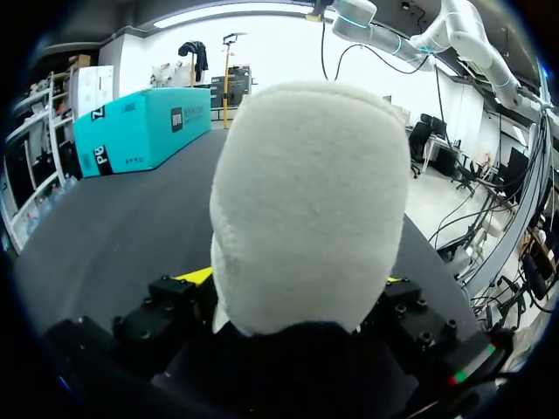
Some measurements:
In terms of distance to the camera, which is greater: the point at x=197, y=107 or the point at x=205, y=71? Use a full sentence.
In this photo, of the point at x=197, y=107 and the point at x=205, y=71, the more distant one is the point at x=205, y=71.
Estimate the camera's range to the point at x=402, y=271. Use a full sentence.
The distance from the camera to the point at x=402, y=271 comes out to 5.4 inches.
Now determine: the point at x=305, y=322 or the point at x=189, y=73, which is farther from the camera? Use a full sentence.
For the point at x=305, y=322 versus the point at x=189, y=73, the deeper object is the point at x=189, y=73.
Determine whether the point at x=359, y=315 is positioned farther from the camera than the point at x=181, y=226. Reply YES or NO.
NO.
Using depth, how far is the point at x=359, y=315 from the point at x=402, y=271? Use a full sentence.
From the point at x=359, y=315 to the point at x=402, y=271 it is 4.8 inches.
